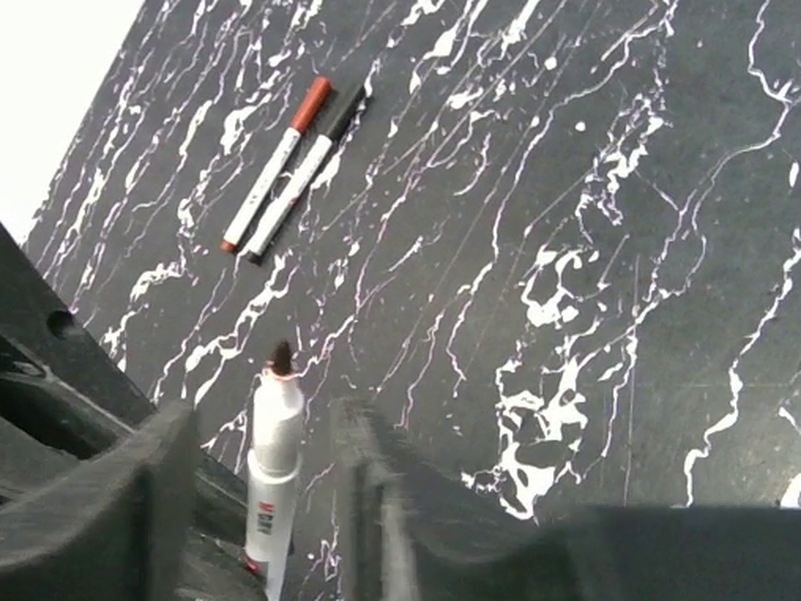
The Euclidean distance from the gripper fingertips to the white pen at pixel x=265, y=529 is 3.1 centimeters.
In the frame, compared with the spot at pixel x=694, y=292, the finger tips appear lower.
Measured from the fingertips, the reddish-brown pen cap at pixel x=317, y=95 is 38.4 centimeters away.
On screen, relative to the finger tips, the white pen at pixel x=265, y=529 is lower.
